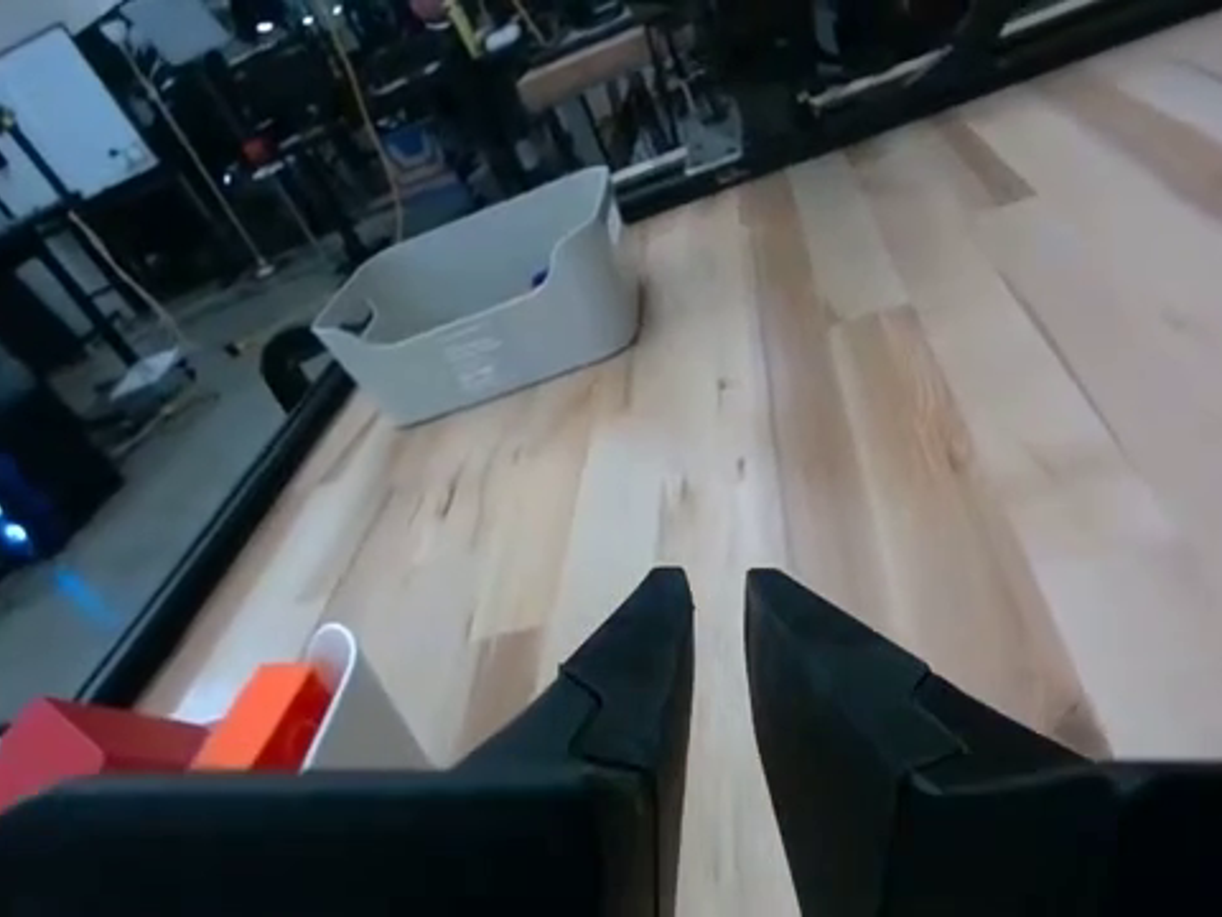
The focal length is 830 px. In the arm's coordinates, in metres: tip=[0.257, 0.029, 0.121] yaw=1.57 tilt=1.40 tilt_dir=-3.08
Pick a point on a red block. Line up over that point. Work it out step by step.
Red block: at (72, 739)
Where the gripper would land: below the image
Error right in the image ~ -0.163 m
Error up in the image ~ 0.049 m
Image right, in the arm's axes = (cos(yaw), sin(yaw)) = (cos(1.57), sin(1.57)) = (0.001, 1.000)
Image up, in the arm's axes = (-sin(yaw), cos(yaw)) = (-1.000, 0.001)
Move = error right * image right + error up * image up = -0.163 * (0.001, 1.000) + 0.049 * (-1.000, 0.001) = (-0.049, -0.163) m
Goal = tip + move = (0.257, 0.029) + (-0.049, -0.163) = (0.208, -0.134) m
Length of the move = sqrt((-0.049)**2 + (-0.163)**2) = 0.170 m
Already lined up (within 0.02 m)? 0.170 >= 0.02, so no
